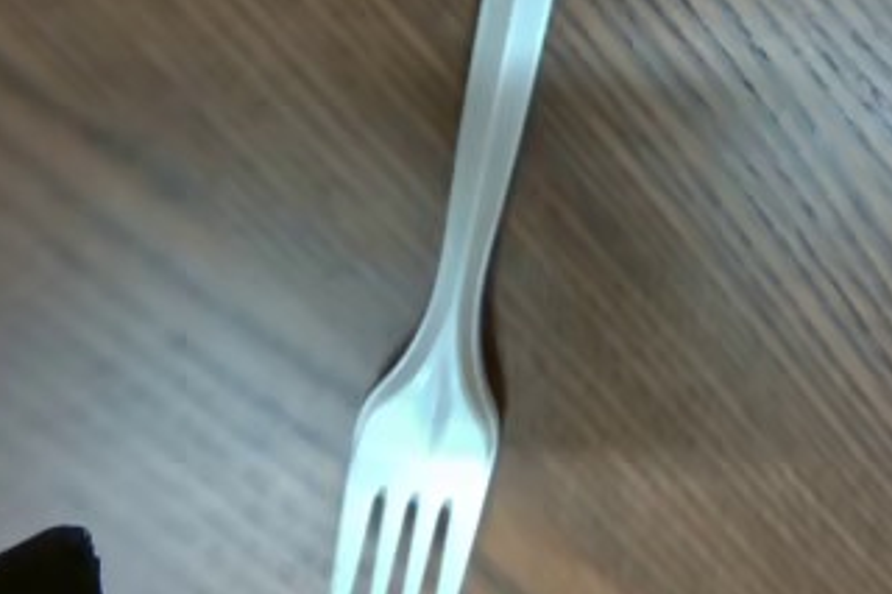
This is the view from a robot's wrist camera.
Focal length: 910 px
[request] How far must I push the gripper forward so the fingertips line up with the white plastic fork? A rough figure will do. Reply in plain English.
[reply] 7 centimetres from the fingertips.
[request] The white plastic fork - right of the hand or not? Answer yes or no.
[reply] no
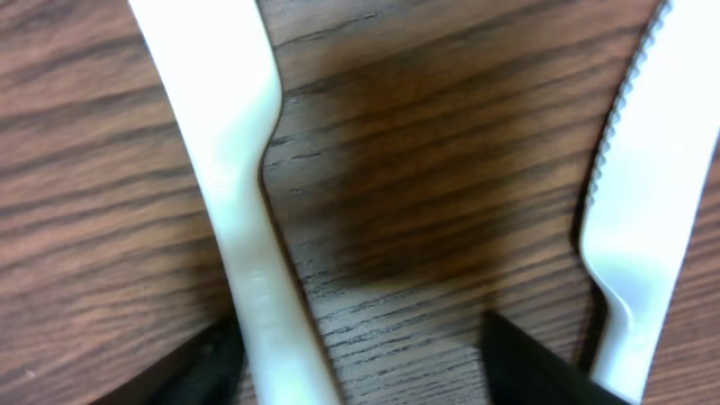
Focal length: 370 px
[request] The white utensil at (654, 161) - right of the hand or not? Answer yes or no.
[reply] yes
